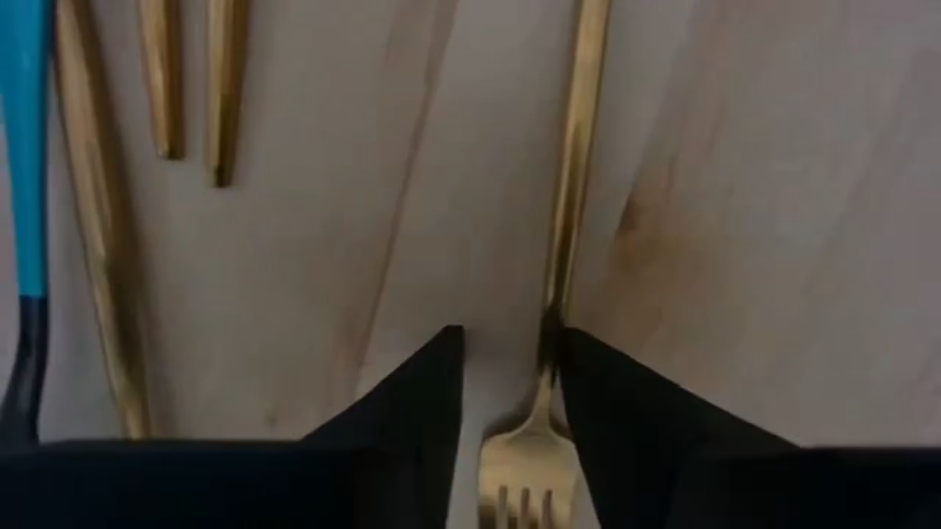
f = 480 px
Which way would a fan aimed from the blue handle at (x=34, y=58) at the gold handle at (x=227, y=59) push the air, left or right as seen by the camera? Right.
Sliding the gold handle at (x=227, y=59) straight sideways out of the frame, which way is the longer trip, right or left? Right.
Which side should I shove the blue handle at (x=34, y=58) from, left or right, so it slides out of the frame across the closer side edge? Right.
